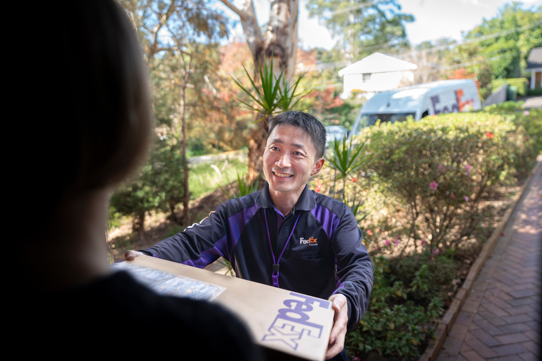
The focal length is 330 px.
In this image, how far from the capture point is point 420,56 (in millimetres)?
22938

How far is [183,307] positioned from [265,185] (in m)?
1.40

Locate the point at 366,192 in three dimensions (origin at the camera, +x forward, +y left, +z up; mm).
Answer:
(4113, -1193, -145)

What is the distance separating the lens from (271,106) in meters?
2.53

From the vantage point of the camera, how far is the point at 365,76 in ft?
36.2

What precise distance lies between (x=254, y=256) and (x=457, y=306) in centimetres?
247

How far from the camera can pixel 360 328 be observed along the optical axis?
266 cm

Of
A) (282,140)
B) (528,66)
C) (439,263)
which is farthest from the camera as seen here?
(528,66)

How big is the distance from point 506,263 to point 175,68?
26.8 feet

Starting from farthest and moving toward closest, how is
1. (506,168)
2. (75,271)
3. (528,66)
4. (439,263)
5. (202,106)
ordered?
1. (528,66)
2. (202,106)
3. (506,168)
4. (439,263)
5. (75,271)

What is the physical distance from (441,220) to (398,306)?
163cm

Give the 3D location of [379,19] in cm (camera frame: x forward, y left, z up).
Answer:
(3058, -1013, 1502)

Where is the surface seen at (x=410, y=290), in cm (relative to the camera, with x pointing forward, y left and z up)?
(312, -132, -105)

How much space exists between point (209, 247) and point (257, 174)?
332 cm

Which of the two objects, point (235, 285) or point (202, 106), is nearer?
point (235, 285)

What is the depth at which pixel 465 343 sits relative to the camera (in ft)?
8.96

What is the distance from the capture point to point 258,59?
464 centimetres

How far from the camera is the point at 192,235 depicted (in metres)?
1.70

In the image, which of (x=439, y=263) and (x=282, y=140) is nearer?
(x=282, y=140)

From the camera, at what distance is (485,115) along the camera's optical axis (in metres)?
6.36

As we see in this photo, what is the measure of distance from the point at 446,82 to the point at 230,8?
8.86 meters

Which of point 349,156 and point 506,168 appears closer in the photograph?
point 349,156

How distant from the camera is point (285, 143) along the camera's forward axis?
1.77 m
